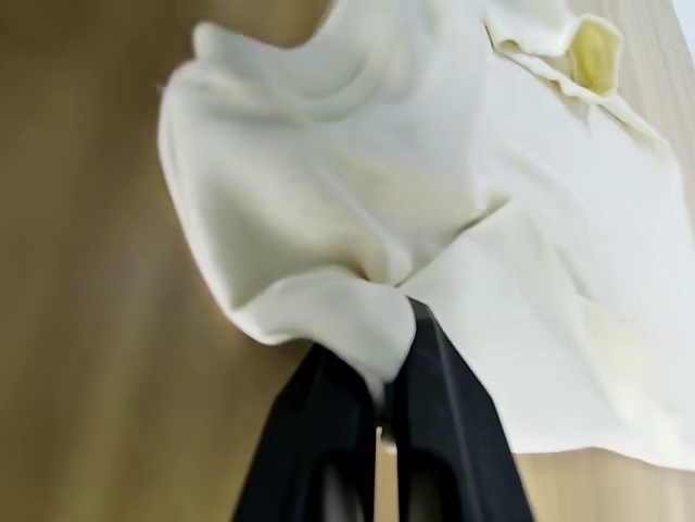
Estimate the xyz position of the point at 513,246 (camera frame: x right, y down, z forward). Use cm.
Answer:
(7.9, -1.6, 16.1)

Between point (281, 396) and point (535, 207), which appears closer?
point (281, 396)

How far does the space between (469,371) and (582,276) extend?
6.41 inches

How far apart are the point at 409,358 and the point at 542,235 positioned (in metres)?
0.15

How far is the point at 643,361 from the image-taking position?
0.19m

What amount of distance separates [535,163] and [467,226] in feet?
0.26

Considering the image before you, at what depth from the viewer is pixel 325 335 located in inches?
2.58

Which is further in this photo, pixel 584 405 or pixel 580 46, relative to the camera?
pixel 580 46

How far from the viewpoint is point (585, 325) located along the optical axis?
0.17 m

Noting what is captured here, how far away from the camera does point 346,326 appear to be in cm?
6.5

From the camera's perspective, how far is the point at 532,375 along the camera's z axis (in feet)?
0.50

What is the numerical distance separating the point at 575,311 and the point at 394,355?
0.495 ft

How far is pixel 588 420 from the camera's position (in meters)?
0.16

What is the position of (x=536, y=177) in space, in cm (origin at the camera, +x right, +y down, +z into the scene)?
(10.6, -5.7, 18.9)

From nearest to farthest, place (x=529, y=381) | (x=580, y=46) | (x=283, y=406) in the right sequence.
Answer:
1. (x=283, y=406)
2. (x=529, y=381)
3. (x=580, y=46)

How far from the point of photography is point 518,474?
0.05 metres

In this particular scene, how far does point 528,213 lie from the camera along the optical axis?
0.17m

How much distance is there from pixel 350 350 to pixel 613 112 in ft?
0.99

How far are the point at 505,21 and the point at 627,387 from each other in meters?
0.22

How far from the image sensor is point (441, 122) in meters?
0.16

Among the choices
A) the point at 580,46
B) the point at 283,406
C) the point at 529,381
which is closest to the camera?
the point at 283,406

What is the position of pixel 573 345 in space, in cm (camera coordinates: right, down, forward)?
(11.0, 3.3, 16.3)

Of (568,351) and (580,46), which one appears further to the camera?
(580,46)
